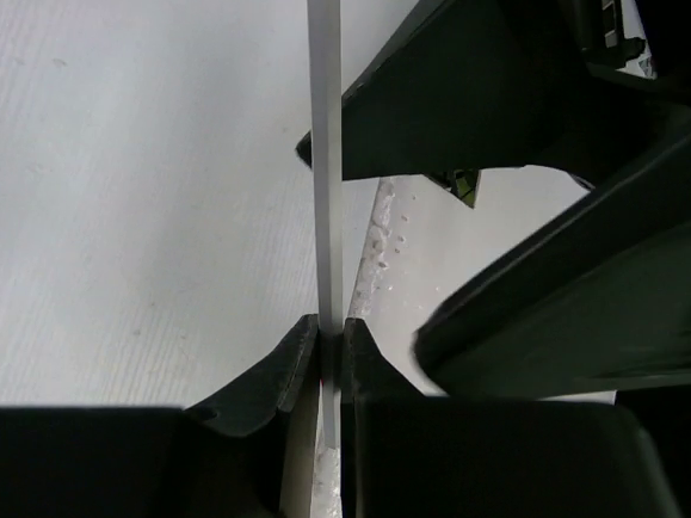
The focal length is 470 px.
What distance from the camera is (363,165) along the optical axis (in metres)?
0.133

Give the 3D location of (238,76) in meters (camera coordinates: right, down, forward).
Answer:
(-0.067, -0.113, 0.292)

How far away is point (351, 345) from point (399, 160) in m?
0.056

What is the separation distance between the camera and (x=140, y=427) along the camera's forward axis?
0.118 ft

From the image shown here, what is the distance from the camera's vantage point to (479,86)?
128mm

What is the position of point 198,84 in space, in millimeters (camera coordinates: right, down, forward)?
(-86, -102, 275)

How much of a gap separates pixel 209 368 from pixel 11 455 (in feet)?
0.856

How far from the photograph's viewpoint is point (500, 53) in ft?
0.408

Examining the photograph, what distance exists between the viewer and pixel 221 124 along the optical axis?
0.285 metres

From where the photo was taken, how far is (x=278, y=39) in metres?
0.312

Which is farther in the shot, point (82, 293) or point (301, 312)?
point (301, 312)

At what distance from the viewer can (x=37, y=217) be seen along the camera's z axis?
221mm

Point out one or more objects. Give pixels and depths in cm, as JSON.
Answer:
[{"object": "stick", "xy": [325, 160], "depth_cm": 10.2}]

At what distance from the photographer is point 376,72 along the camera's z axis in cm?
12.0

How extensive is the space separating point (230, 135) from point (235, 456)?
0.864 ft

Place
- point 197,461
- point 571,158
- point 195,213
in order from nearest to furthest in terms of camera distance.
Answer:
point 197,461, point 571,158, point 195,213

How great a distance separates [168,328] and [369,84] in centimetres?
19.7

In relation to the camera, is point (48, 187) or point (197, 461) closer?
point (197, 461)
